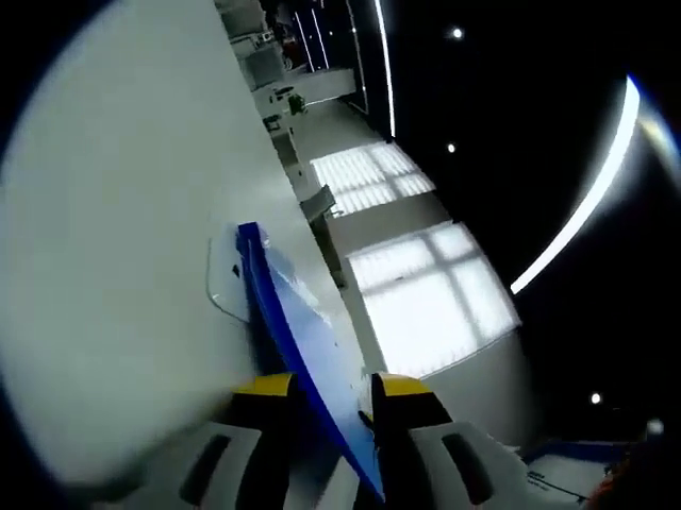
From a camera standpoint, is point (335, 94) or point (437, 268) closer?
point (437, 268)

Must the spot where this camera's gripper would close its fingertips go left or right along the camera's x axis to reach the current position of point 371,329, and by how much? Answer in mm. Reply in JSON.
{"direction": "right", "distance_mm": 382}

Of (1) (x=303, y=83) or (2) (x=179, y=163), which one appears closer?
(2) (x=179, y=163)

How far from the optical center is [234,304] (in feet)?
0.42

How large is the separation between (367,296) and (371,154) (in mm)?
2876

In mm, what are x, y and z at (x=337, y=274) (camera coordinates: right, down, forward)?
(2, 51, 2549)

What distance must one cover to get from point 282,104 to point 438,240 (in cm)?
278.0

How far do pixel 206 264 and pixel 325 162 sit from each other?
4.42 m

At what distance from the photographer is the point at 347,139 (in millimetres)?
4305

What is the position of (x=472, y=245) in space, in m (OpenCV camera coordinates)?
(1.836, -0.330, 2.647)

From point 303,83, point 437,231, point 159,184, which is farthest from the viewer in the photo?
point 303,83

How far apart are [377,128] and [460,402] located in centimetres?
532.3

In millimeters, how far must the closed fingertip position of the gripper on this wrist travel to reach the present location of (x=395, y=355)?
2372

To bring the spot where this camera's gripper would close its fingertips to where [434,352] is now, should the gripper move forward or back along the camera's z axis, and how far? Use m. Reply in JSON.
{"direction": "forward", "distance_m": 2.038}

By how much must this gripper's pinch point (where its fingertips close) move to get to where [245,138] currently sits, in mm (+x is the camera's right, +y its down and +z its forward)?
(-128, -236, 134)

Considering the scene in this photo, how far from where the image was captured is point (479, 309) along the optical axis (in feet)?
7.41

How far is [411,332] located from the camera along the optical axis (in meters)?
2.33

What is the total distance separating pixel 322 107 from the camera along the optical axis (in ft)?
17.69

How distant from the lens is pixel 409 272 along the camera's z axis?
265.0 centimetres

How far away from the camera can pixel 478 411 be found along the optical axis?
1.71 meters

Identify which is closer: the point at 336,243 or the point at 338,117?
the point at 336,243

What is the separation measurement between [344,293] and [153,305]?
8.624 feet

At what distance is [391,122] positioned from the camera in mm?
3456

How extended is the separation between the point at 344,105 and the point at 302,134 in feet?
6.36

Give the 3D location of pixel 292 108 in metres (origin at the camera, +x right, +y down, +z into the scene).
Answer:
(-0.669, -2.374, 2.637)

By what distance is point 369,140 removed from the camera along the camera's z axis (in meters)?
4.16

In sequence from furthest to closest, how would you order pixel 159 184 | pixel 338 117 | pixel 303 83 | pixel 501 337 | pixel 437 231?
pixel 338 117 > pixel 303 83 > pixel 437 231 > pixel 501 337 > pixel 159 184
